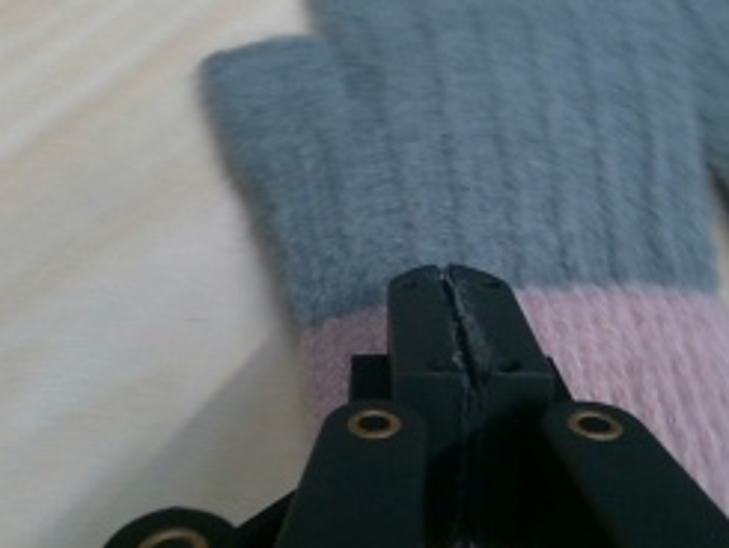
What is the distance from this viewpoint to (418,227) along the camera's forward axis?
12.3 centimetres

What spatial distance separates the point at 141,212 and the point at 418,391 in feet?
0.26

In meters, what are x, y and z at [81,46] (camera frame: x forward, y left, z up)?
(0.142, 0.061, 0.049)

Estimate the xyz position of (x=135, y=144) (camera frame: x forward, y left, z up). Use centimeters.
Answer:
(13.5, 4.7, 2.7)

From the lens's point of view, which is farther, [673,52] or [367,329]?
[673,52]

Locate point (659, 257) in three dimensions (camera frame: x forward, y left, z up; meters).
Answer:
(0.131, -0.061, 0.003)

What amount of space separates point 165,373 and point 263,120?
5.5 centimetres

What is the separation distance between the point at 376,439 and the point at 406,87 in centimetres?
9.7

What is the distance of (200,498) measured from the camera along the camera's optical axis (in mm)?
112

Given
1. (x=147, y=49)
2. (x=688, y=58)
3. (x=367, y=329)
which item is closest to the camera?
(x=367, y=329)

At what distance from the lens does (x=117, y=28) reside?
0.14 m

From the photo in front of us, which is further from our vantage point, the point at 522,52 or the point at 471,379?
the point at 522,52

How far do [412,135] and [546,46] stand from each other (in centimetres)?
5.1

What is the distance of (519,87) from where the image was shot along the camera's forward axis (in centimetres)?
15.2

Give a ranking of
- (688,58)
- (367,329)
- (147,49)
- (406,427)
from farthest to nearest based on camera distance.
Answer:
1. (688,58)
2. (147,49)
3. (367,329)
4. (406,427)

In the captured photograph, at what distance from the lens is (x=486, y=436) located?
0.08 meters

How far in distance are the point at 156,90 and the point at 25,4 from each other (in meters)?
0.04

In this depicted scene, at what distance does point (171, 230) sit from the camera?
12.9 centimetres

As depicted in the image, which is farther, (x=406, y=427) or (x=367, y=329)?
(x=367, y=329)

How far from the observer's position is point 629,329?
4.73 inches

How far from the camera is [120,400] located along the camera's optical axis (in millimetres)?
116

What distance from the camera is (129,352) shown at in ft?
0.39
